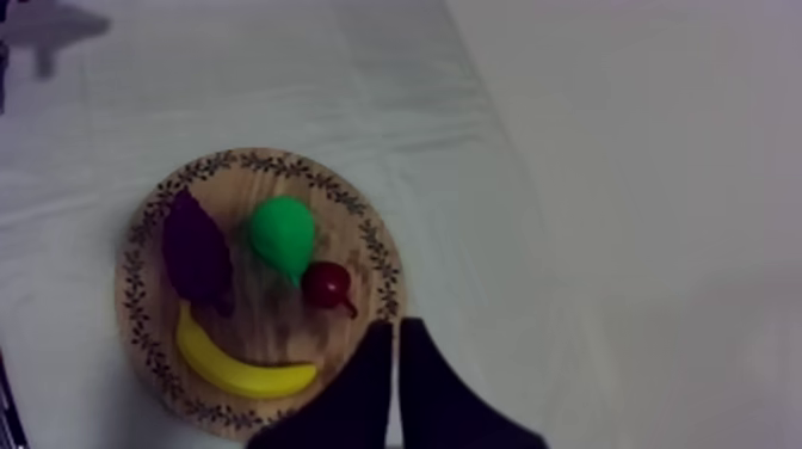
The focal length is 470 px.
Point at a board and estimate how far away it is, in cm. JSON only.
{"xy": [257, 317], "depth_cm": 43.6}
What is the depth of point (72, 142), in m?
0.393
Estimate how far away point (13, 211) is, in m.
0.346
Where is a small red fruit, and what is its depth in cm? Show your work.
Position in the image: (326, 284)
Edge pixels: (325, 307), (338, 265)
Size in the image = √((338 − 325)² + (307 − 265)²) = 44 px
True size ≈ 4.4 cm
Distance from the camera = focal length × true size / size in the image = 470 × 4.4 / 44 = 47.0 cm
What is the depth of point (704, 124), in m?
0.468
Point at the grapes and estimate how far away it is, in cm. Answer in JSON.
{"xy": [197, 252], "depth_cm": 38.4}
